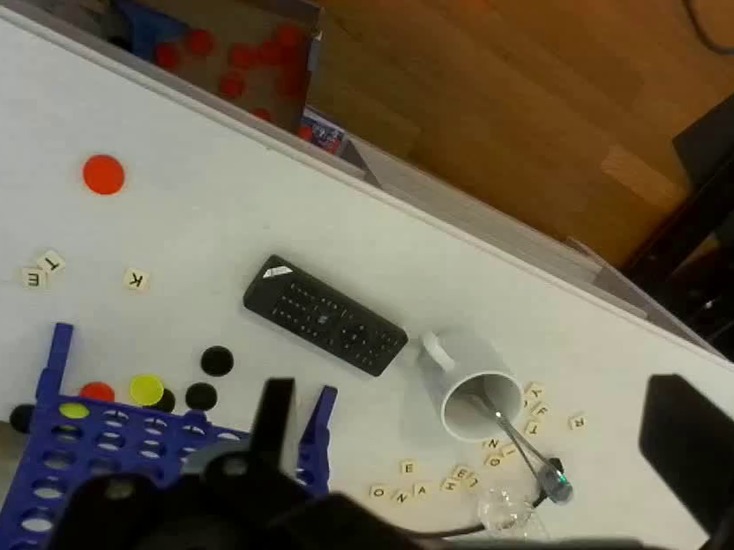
1. How much is the width of the black remote, in cm? Round it. Number only.
6
